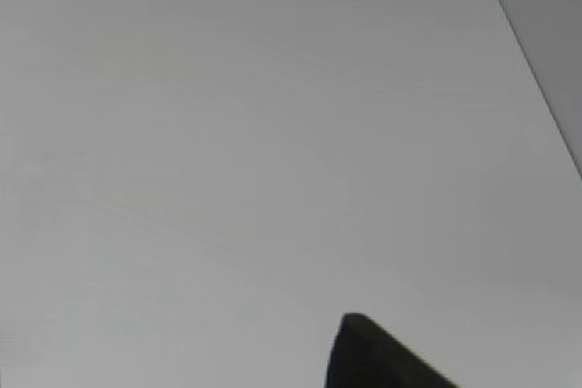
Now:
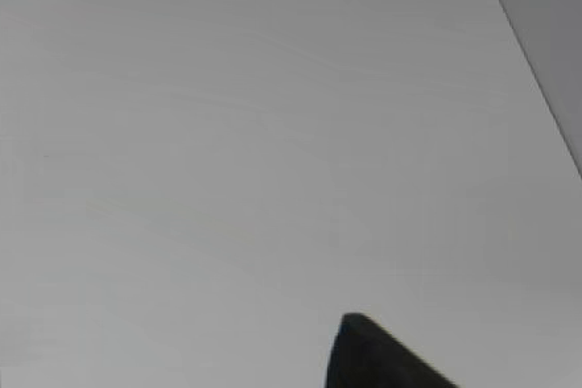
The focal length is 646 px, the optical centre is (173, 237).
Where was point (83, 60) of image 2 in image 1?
[83, 59]
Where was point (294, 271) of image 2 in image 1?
[294, 271]
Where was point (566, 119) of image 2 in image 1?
[566, 119]
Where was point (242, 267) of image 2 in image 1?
[241, 267]
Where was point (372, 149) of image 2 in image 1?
[372, 150]
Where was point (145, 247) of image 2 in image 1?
[145, 247]
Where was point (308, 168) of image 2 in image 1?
[307, 168]
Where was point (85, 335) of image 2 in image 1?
[85, 335]
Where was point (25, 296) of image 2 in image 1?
[25, 296]
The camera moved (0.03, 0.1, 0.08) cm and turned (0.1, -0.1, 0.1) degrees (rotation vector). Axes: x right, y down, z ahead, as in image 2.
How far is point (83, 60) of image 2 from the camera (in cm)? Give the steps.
In image 1: (83, 59)
Lens distortion: small
Corrected for the turn = (83, 59) rotated by (-0.1, 0.1, -0.1) degrees = (84, 60)
Parallax in x = 84 - 83 = 1 px, too small to triangulate
Depth by eye ≈ 49.9 cm
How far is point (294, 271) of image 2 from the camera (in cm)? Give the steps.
In image 1: (294, 271)
Lens distortion: small
Corrected for the turn = (294, 271) rotated by (-0.1, 0.1, -0.1) degrees = (295, 272)
Parallax in x = 295 - 294 = 1 px, too small to triangulate
Depth by eye ≈ 38.6 cm
